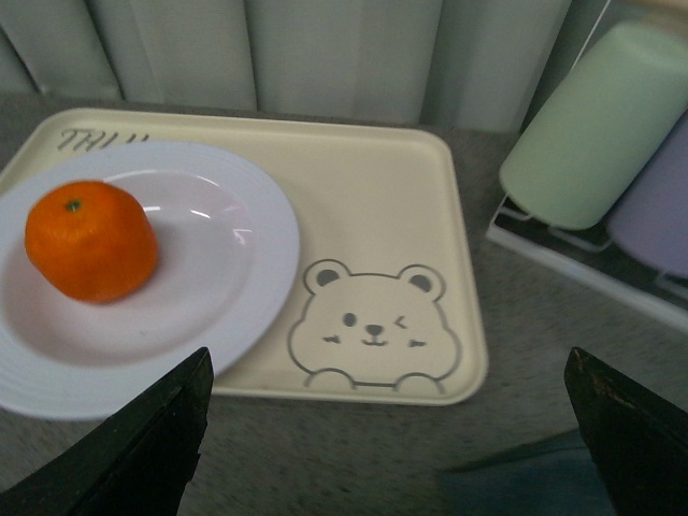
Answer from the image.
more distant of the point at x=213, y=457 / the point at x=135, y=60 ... The point at x=135, y=60
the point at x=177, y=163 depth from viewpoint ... 36.0 centimeters
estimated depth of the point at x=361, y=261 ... 33.8 centimeters
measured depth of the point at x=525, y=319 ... 31.2 centimeters
